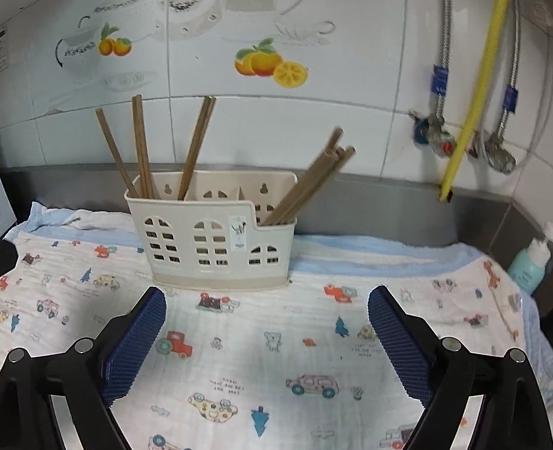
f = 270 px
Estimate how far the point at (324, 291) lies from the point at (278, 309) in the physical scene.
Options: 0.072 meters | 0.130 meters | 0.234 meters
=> 0.072 meters
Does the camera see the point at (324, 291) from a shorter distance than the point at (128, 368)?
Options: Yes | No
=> No
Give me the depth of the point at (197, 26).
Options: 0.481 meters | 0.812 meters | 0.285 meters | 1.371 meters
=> 0.285 meters
